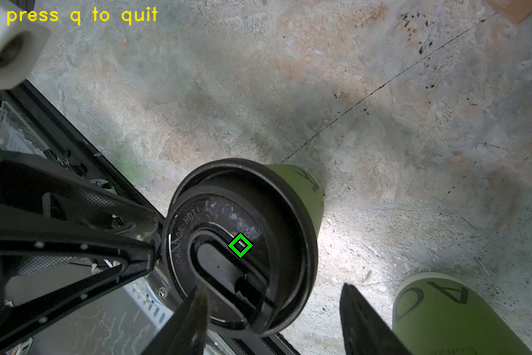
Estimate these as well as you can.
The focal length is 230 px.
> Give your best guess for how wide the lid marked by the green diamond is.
roughly 79 mm
